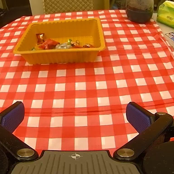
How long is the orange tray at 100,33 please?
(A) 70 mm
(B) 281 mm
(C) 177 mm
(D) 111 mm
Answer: (B)
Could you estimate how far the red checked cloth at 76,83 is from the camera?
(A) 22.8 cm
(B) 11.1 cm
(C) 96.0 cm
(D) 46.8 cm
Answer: (D)
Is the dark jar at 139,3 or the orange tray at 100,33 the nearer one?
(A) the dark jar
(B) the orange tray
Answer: (B)
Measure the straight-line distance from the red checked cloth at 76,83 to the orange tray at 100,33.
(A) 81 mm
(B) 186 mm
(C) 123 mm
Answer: (B)
